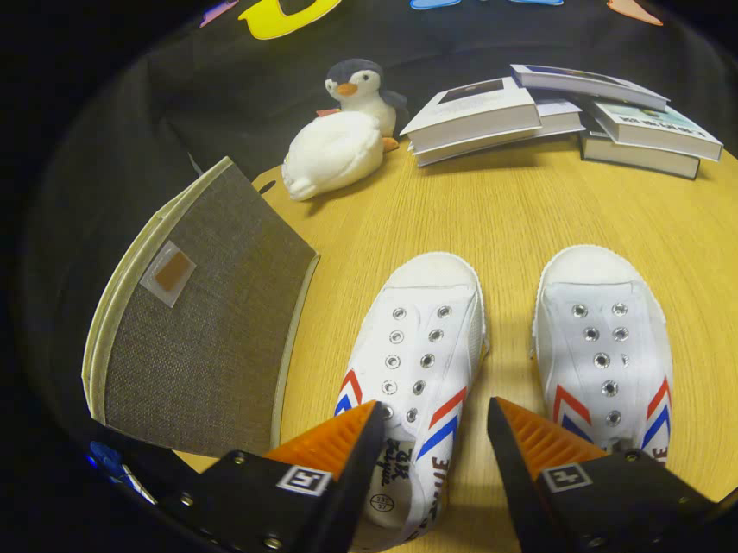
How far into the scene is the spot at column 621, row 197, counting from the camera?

Depth: 19.9 cm.

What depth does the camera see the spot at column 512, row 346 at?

It's roughly 18.1 cm from the lens.

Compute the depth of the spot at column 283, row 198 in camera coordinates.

Maybe 56.1 cm.

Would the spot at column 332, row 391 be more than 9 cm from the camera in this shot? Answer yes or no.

yes

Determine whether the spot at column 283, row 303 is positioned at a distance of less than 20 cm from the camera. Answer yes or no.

no

